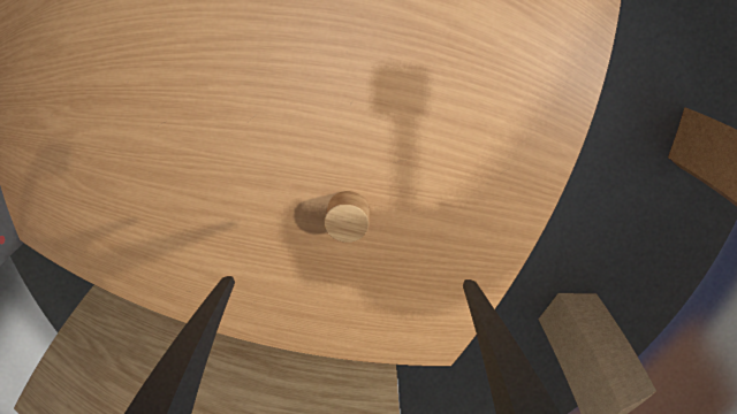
To aim the arm at the point at (x=329, y=78), jog it 1.5 cm left and 6.8 cm up.
In the gripper's forward direction, the gap from the tips to the cylinder measures 8.9 cm.
Looking down the gripper's axis, the fingertips are behind the point at (x=430, y=199) by 11.1 cm.
